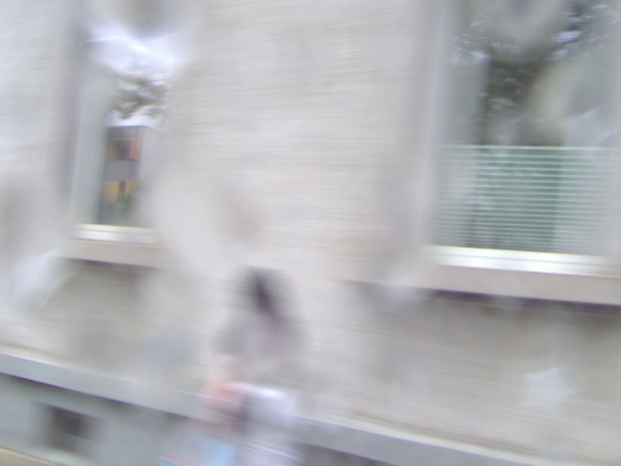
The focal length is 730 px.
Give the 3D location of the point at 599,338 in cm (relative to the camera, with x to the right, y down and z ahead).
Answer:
(143, 50, 352)

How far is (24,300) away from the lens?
19.3ft

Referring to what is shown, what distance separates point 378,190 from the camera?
435 centimetres

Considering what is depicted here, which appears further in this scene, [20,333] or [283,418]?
[20,333]

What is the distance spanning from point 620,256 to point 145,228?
6021mm

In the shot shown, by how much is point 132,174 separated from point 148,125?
0.60m

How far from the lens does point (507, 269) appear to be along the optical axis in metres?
4.07

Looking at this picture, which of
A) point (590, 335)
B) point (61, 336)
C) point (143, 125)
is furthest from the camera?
point (143, 125)

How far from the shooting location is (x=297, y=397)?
13.2ft

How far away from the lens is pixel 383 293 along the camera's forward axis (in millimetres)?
4197

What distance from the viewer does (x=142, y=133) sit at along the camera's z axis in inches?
334

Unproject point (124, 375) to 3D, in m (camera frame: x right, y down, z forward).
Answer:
(-1.32, 0.97, 5.17)

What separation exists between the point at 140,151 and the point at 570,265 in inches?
225

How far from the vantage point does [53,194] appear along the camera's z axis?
5.85m

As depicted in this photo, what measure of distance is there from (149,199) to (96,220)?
2386 mm

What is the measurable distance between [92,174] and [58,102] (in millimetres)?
568

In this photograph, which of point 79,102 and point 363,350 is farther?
point 79,102

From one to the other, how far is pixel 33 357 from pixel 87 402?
0.66 meters

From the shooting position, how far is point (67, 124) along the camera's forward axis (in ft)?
19.4

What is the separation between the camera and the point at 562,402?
3.57 metres

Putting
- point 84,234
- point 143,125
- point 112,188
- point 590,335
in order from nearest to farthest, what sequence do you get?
point 590,335
point 84,234
point 112,188
point 143,125

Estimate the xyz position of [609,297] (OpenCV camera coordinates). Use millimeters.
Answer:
(1434, 298, 3445)

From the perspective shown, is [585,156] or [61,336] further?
[61,336]
